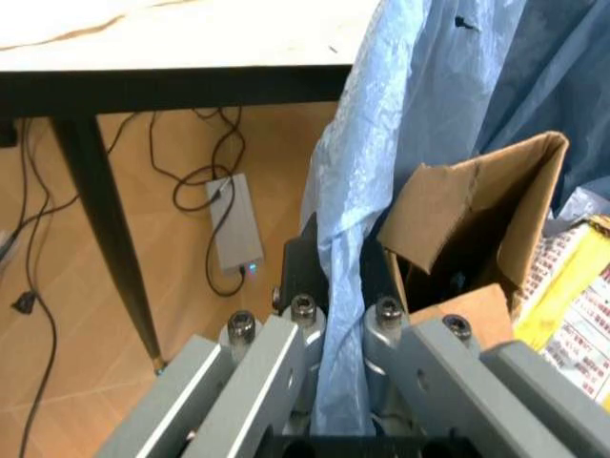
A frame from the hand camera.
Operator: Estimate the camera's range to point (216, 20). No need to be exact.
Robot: I'd estimate 25 cm.
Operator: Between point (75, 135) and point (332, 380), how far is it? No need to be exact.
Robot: That's roughly 37 cm.
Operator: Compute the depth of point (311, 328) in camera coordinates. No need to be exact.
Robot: The depth is 9 cm.
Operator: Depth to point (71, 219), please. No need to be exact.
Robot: 100 cm from the camera.
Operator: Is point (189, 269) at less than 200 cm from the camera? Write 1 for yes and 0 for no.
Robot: 1
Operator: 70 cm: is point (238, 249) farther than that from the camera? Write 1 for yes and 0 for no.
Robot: 1
